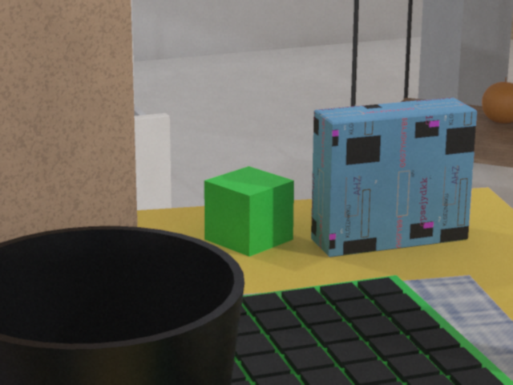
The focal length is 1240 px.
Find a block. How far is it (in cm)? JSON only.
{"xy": [248, 210], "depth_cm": 64.3}
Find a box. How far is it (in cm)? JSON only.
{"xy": [392, 175], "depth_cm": 64.7}
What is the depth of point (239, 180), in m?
0.66
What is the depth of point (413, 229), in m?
0.66
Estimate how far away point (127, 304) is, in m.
0.40
